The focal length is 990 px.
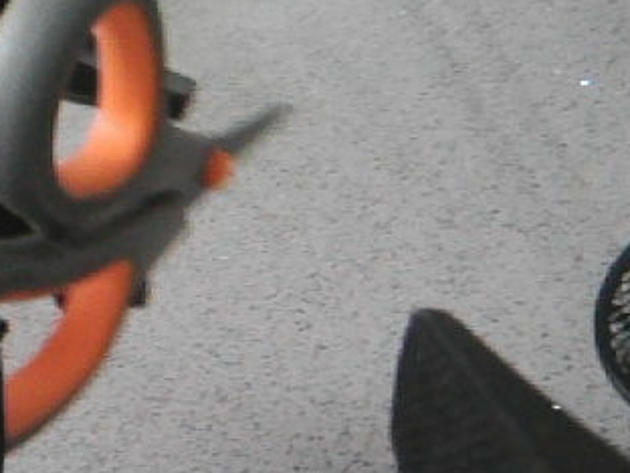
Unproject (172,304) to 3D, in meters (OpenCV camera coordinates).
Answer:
(-0.087, 0.042, 0.610)

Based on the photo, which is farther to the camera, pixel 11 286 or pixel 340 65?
pixel 340 65

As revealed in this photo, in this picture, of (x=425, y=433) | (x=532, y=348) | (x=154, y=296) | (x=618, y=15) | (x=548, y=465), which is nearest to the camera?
(x=548, y=465)

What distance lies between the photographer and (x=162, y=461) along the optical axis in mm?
524

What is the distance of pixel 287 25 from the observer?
30.64 inches

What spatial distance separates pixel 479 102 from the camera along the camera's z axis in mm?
583

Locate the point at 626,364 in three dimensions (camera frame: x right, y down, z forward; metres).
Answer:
(0.090, 0.036, 0.311)

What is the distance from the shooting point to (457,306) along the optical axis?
489 millimetres

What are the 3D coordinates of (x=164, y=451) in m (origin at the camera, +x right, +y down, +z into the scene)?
(-0.079, 0.111, 0.528)

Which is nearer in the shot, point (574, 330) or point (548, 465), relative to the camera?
point (548, 465)

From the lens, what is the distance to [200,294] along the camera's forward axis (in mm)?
602

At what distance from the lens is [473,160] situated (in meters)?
0.553

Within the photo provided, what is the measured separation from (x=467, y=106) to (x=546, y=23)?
7.1 cm

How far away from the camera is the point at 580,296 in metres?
0.456

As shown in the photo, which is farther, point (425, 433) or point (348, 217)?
point (348, 217)

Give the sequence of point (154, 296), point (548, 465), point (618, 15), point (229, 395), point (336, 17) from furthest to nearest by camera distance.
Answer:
1. point (336, 17)
2. point (154, 296)
3. point (618, 15)
4. point (229, 395)
5. point (548, 465)

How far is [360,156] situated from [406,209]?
6.9 centimetres

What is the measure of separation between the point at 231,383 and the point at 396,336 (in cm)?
9.7

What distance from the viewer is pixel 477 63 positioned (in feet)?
2.001

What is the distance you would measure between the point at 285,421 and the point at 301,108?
0.258 metres

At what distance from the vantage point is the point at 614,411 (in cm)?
41.2

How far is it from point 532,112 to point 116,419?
0.287m

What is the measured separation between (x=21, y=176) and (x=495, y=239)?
381 mm
